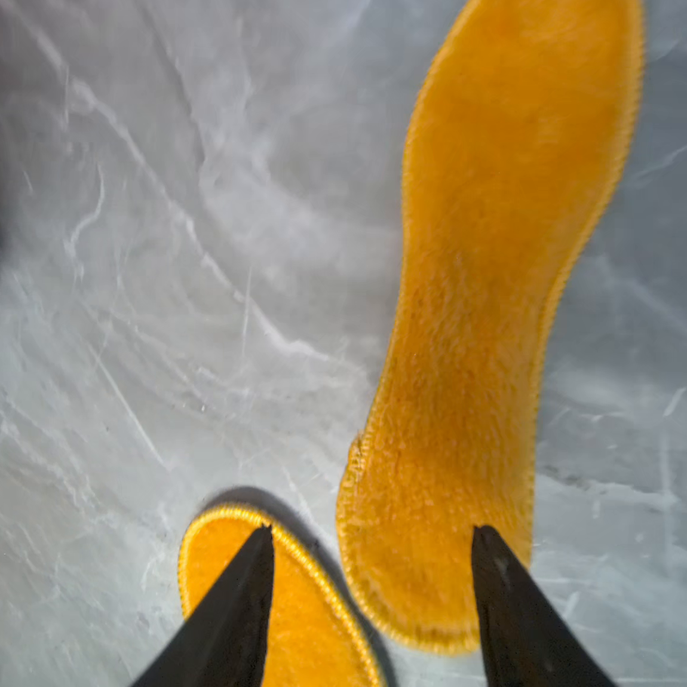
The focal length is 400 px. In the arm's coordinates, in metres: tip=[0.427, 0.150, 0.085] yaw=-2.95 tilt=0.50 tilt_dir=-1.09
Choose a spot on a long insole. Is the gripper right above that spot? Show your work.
Long insole: at (506, 248)
Where the gripper would land: (403, 453)
Gap right in the image ≈ 0.039 m
Gap up in the image ≈ 0.077 m
Image right, in the arm's axes = (cos(yaw), sin(yaw)) = (cos(-2.95), sin(-2.95)) = (-0.982, -0.190)
Image up, in the arm's axes = (-sin(yaw), cos(yaw)) = (0.190, -0.982)
Move = gap right · image right + gap up · image up = 0.039 · (-0.982, -0.190) + 0.077 · (0.190, -0.982) = (-0.024, -0.083) m
Goal = tip + move = (0.427, 0.150) + (-0.024, -0.083) = (0.403, 0.067) m
Length of the move = √((-0.024)² + (-0.083)²) = 0.086 m
Lined up (within 0.02 m)? 0.086 ≥ 0.02, so no
